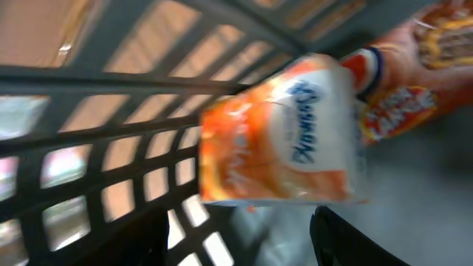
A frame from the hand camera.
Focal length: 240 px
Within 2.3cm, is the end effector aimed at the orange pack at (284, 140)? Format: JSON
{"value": false}

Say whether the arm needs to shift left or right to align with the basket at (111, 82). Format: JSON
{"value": "left"}

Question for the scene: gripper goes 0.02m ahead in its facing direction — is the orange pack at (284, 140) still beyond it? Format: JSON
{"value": false}

